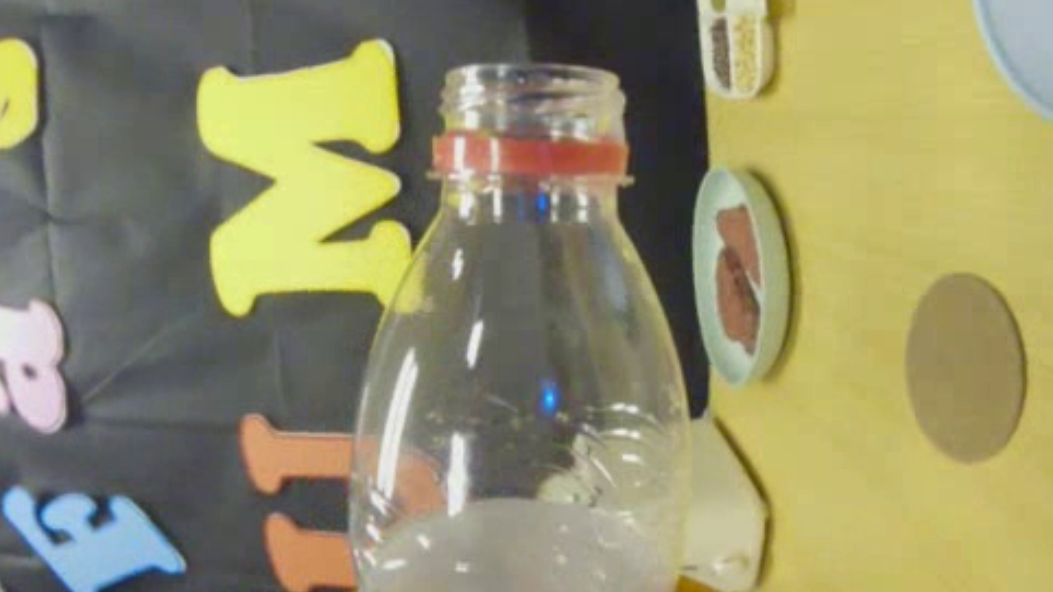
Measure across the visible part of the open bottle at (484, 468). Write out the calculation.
True size ≈ 5.3 cm
Edge pixels: (352, 460), (684, 482)
Size in pixels = √((684 - 352)² + (482 - 460)²) = 333 px
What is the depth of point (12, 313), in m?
1.000
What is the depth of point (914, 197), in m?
0.373
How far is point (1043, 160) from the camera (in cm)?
25.3
